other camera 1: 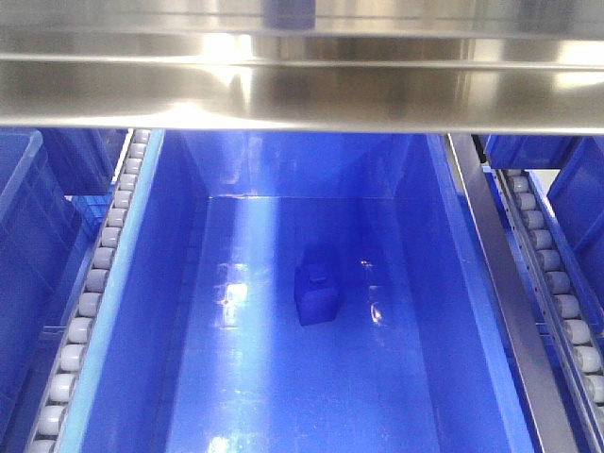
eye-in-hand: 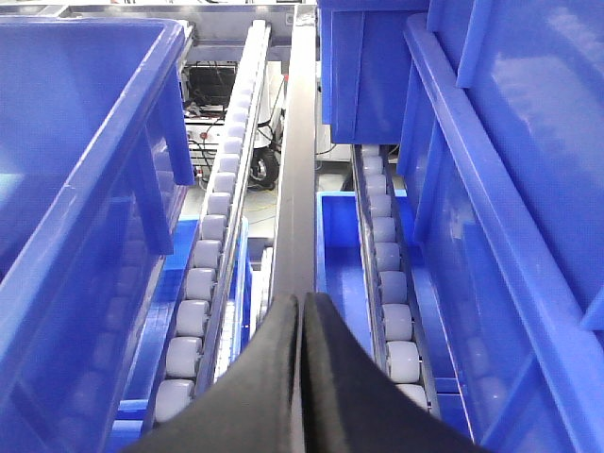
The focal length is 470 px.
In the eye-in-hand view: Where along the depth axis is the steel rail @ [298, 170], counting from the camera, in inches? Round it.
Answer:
about 20 inches
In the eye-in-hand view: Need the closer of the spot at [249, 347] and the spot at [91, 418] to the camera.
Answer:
the spot at [249, 347]
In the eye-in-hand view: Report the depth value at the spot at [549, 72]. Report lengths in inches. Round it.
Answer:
about 9 inches
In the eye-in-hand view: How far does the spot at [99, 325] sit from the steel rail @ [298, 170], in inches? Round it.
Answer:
about 11 inches
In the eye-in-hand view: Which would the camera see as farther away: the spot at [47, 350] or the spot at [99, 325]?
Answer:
the spot at [99, 325]
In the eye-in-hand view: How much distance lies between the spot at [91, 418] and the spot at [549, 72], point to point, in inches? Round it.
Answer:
about 12 inches
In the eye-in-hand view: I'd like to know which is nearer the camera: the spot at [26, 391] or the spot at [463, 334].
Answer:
the spot at [26, 391]
